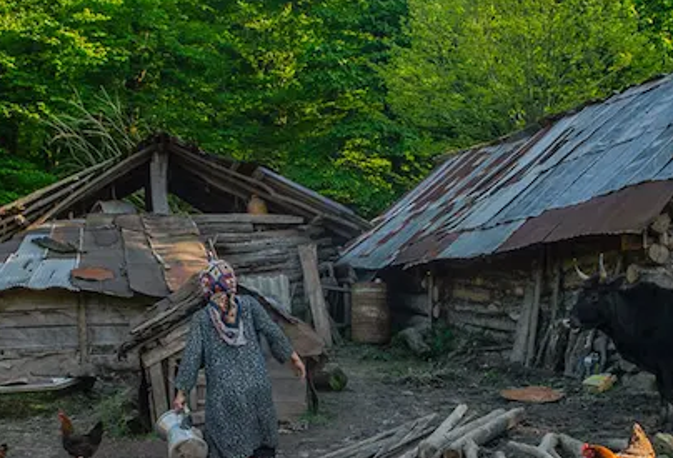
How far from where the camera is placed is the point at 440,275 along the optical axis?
17305 mm

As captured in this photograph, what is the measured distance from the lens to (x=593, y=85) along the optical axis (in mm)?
23041

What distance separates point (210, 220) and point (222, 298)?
37.0 feet

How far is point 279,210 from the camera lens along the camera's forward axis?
19256mm

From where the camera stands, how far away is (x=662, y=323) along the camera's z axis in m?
9.11

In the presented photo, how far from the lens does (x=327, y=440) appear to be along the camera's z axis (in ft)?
30.9

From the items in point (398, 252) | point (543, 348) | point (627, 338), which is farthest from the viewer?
point (398, 252)

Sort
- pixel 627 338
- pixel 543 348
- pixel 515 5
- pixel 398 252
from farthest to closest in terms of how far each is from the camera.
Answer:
pixel 515 5, pixel 398 252, pixel 543 348, pixel 627 338

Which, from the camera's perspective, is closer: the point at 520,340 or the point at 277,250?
the point at 520,340

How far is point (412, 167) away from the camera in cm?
2886

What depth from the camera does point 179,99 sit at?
2880 centimetres

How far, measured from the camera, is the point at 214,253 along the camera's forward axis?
16.6 meters

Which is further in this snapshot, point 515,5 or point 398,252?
point 515,5

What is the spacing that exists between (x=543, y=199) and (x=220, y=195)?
9.52m

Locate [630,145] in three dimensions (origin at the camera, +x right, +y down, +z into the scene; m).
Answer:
(4.21, -1.19, 11.90)

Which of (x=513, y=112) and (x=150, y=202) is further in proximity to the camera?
(x=513, y=112)

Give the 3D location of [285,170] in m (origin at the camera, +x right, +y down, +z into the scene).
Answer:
(-1.65, -1.91, 27.77)

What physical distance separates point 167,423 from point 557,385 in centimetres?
582

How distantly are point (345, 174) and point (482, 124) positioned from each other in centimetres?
459

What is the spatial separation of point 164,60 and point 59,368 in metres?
16.9

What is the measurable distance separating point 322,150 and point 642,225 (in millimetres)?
18812

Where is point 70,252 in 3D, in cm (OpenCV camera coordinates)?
(-465, 41, 1499)

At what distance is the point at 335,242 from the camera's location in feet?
66.2
